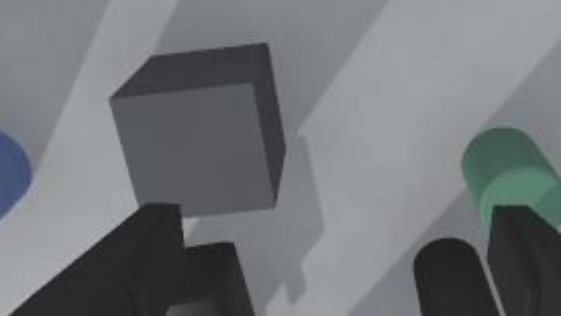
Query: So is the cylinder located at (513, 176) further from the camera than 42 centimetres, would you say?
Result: no
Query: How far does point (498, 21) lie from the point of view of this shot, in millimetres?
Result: 204
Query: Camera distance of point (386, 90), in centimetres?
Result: 22.0
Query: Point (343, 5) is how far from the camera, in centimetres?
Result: 20.7
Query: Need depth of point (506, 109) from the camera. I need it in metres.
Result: 0.219
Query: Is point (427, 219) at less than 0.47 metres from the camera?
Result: yes
